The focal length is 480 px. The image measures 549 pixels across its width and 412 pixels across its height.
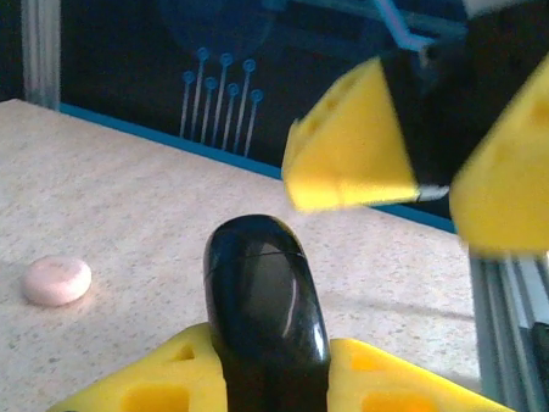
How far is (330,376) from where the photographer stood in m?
0.07

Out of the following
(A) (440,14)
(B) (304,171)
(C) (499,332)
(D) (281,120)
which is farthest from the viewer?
(D) (281,120)

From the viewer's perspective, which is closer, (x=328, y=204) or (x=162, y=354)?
(x=162, y=354)

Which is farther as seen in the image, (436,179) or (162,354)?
(436,179)

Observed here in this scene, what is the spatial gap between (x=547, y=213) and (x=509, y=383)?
1.183 feet

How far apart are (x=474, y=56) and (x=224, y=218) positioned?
15.37 inches

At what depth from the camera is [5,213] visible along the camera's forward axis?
459 millimetres

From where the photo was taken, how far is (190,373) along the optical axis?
0.238 ft

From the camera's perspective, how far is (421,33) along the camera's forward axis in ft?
1.90

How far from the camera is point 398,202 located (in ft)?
2.20

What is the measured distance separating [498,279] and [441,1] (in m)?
0.33

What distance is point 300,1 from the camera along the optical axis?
2.002ft

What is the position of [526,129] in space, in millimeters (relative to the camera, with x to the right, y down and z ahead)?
(52, -16, 97)

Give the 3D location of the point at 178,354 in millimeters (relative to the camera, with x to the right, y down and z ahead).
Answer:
(-16, 25, 80)

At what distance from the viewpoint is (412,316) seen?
0.43m

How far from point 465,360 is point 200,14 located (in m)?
0.55

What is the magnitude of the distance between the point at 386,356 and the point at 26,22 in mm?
809

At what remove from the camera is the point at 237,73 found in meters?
0.67

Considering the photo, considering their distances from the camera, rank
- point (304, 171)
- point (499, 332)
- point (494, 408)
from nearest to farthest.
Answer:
point (494, 408) < point (304, 171) < point (499, 332)

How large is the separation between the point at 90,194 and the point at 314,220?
25.6 centimetres

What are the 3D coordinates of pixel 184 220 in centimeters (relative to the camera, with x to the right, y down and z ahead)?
(-9.7, 1.5, 51.2)

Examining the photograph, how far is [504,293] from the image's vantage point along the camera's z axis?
1.670 ft

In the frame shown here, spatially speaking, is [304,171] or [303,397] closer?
[303,397]
